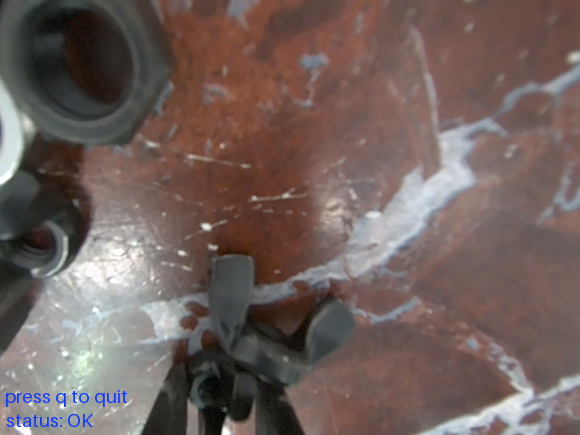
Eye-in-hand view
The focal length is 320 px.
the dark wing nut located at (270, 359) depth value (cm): 7.9
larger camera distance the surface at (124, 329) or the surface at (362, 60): surface at (124, 329)
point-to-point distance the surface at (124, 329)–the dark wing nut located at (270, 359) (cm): 4.0
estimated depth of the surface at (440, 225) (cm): 8.3
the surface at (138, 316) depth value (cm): 8.1
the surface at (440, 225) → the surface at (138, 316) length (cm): 7.7
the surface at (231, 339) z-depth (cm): 7.8
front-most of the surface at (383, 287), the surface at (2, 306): surface at (2, 306)
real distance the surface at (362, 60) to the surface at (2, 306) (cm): 8.7
